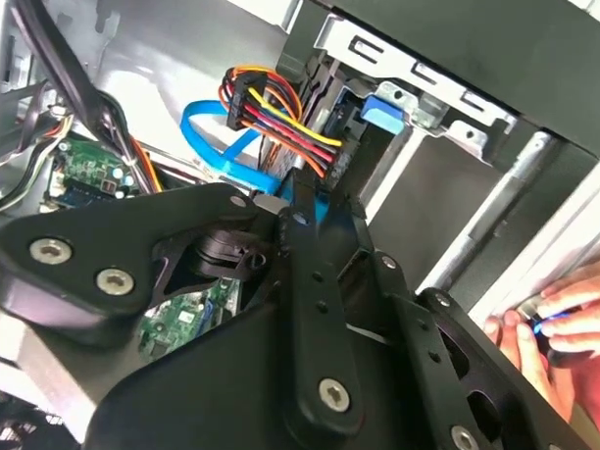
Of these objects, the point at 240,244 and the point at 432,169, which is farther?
the point at 432,169

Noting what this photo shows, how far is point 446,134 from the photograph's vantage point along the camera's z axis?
0.532ft

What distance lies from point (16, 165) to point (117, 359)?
12.56 inches

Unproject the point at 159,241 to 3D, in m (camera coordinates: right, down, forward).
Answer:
(-0.030, 0.004, 0.084)

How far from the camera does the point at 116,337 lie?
68mm

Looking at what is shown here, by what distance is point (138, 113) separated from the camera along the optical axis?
0.303 metres

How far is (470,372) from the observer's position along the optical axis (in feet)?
0.342

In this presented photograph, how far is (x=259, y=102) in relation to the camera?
0.520ft

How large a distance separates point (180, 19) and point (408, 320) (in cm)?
27.1

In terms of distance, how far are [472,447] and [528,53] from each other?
0.418 ft

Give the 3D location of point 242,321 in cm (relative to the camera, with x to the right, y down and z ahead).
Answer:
(-1.2, 2.0, 8.1)

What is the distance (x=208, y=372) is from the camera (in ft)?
0.219

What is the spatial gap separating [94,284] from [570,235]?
437 mm

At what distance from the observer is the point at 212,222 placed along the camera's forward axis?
0.101 meters

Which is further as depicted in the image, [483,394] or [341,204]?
[341,204]

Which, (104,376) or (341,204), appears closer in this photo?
(104,376)

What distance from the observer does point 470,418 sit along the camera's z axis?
0.074 m
